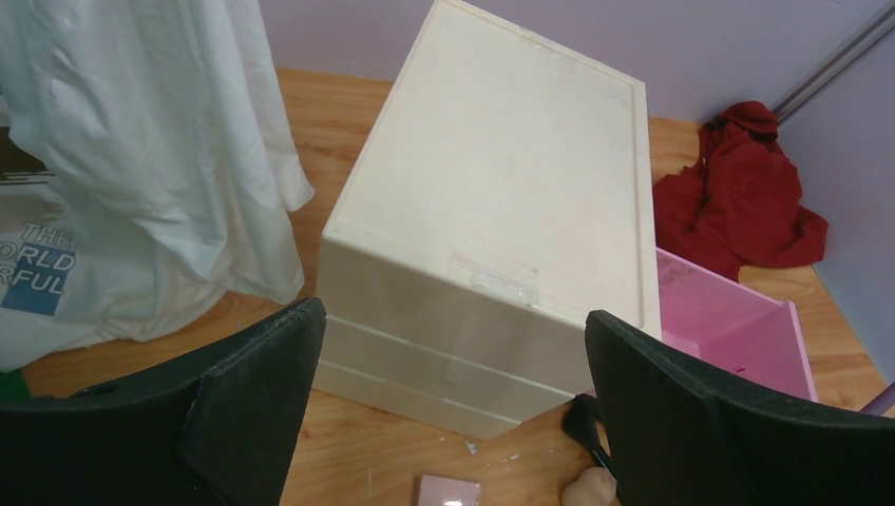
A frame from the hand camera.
- Which way is the cream chest at [496, 158], left or right of the gripper jaws? Answer in a sentence.
- In the photo, the cream chest at [496, 158] is found to the right of the gripper.
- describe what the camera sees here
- Two black gripper fingers point at a boxy off-white container on a wood-look surface, with white printed cloth on the left, and crumpled dark red cloth and an open pink bin on the right.
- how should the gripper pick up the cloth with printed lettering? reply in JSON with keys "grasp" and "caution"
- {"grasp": "pinch a loose fold of the fabric and lift slowly", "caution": "it hangs in long folds, so keep it from dragging over nearby items"}
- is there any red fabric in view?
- Yes, there's a crumpled piece of it at the upper right.
- How far is the cream chest at [496, 158] from me, looking through this camera, in inches? Answer in a sentence.
- The cream chest at [496, 158] appears at a camera distance of 10.1 inches.
